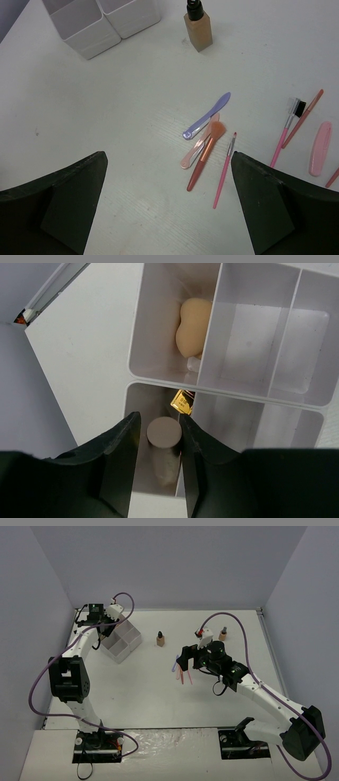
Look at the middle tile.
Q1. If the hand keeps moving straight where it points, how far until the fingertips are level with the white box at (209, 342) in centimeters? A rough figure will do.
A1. 4cm.

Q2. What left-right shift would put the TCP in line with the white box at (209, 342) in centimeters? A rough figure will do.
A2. Right by 4cm.

